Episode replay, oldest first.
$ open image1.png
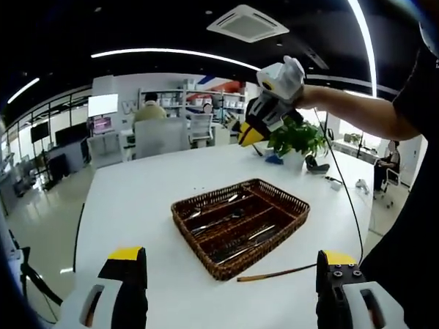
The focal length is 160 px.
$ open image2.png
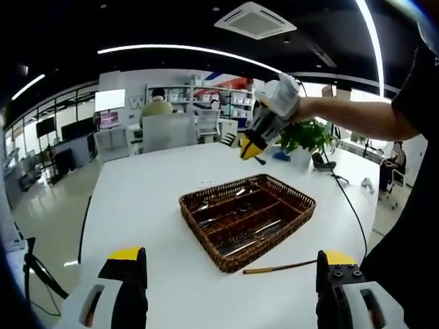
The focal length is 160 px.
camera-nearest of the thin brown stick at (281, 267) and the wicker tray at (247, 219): The thin brown stick.
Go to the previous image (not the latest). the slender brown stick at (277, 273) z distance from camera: 25 cm.
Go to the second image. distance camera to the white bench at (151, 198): 50 cm.
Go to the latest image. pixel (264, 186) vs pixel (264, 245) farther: Pixel (264, 186).
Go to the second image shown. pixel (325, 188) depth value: 59 cm.
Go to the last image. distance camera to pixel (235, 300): 20 cm.
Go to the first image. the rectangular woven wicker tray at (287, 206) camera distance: 48 cm.
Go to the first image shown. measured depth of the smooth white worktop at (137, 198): 52 cm.
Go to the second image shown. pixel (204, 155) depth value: 95 cm.
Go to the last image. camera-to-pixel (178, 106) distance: 439 cm.
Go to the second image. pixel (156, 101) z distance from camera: 191 cm.
